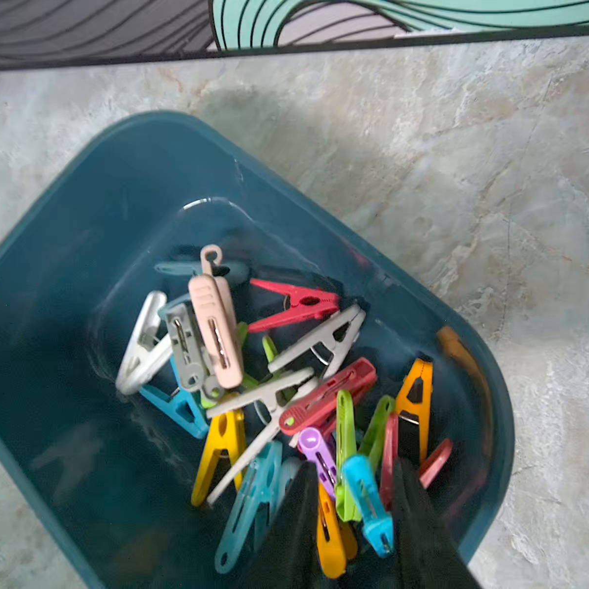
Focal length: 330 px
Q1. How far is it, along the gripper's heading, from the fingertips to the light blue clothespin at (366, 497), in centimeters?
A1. 2.7 cm

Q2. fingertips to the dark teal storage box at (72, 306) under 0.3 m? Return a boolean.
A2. True

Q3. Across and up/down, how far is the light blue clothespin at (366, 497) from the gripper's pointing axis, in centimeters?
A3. Right: 0.9 cm; down: 4.9 cm

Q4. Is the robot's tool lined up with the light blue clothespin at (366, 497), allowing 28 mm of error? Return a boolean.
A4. False

